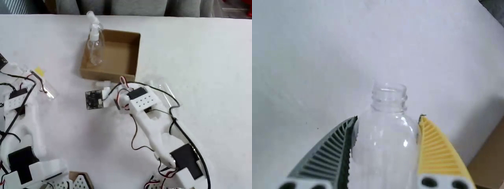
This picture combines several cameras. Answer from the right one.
What's the range from the camera to point (x=278, y=26)? (in centimetres) Just the number.
20.1
Let me check the distance from point (x=280, y=107) to point (x=415, y=102). (in centimetres) Just the number.
15.1
Can you tell how far point (x=280, y=107) is from the camera? (in centimetres) Just the number.
17.5
Quick one: depth of point (x=344, y=22)? (in centimetres) Just the number.
22.9
Estimate depth: point (x=415, y=102). (in centimetres) Just the number.
22.3
Depth ordering question: point (x=483, y=164) in front of point (x=484, y=101) relative to the camera? Yes or no?
Yes
Along the viewing direction, how far away is point (x=476, y=64)? (in centimetres) Just the number.
27.6
